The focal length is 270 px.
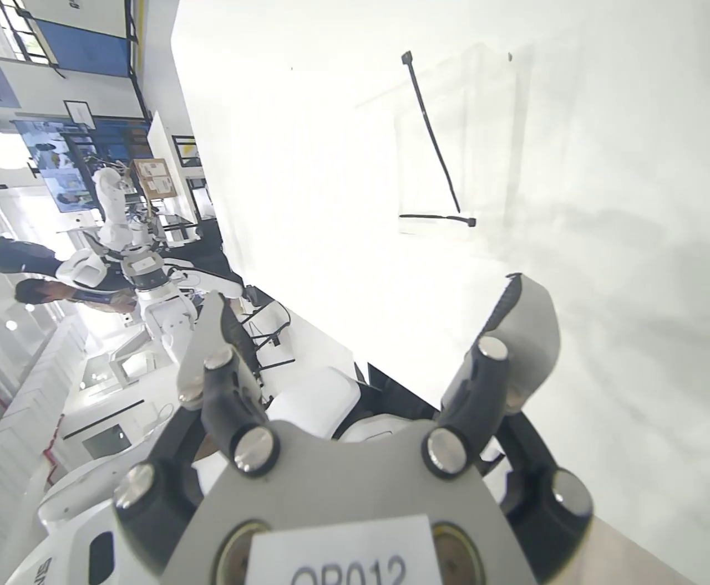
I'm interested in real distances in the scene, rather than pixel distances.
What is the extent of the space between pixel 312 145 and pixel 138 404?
22.640 ft

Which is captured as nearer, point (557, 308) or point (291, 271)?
point (557, 308)

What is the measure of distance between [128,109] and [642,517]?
619.9cm

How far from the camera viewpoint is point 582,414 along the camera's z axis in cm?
16.8

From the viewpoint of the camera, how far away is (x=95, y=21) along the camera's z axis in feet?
9.492

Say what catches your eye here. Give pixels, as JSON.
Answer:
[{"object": "short zip tie", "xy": [425, 216]}, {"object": "long zip tie", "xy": [432, 130]}]

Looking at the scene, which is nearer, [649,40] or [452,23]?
[649,40]

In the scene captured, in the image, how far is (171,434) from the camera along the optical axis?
0.072 m

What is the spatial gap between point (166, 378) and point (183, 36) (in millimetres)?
6444

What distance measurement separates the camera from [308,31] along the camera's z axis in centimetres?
24.8

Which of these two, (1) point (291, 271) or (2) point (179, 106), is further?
(2) point (179, 106)

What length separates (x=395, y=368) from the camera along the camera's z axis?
30.6 cm

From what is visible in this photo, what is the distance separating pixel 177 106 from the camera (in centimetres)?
299.3

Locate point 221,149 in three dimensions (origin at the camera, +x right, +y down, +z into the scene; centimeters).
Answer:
(-29.9, -27.5, 53.3)

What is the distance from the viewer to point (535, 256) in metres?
0.162

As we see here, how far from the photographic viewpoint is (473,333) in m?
0.211

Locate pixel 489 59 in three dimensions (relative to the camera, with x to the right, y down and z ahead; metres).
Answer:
(0.077, -0.130, 0.149)

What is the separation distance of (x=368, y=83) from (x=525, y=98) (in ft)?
0.431
